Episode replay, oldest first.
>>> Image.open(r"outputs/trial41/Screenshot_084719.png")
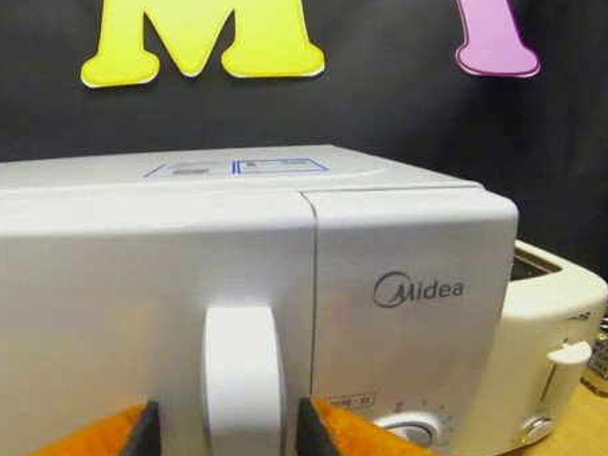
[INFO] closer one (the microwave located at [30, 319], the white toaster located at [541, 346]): the microwave
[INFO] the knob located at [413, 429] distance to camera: 0.146 m
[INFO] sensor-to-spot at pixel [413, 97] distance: 0.591 m
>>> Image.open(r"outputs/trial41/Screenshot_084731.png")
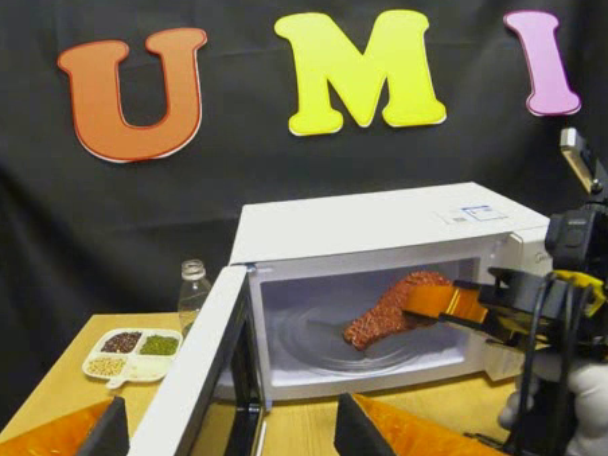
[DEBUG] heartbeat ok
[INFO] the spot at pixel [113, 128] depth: 0.755 m
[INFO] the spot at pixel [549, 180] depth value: 0.911 m
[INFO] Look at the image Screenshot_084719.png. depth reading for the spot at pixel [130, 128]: 0.530 m
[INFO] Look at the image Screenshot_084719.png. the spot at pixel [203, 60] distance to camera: 0.539 m
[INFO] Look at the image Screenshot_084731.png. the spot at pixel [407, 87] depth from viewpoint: 0.850 m
